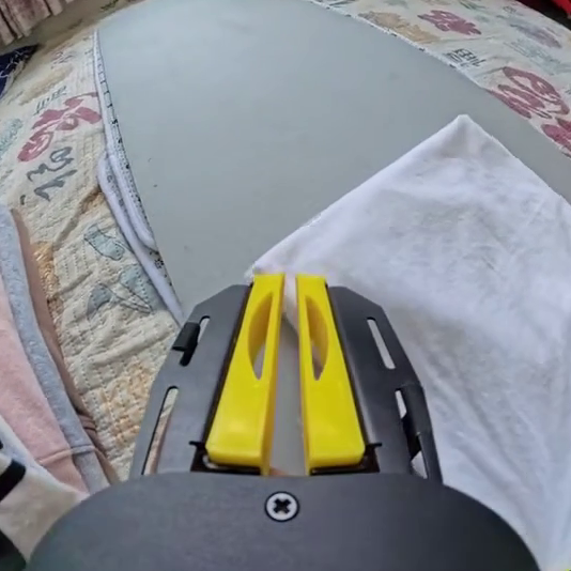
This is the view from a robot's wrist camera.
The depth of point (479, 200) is 36.7 centimeters.
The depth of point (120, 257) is 47.5 centimeters.
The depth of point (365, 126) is 48.4 centimeters.
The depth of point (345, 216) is 36.3 centimeters.
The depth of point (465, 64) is 61.3 centimeters.
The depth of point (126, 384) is 39.0 centimeters.
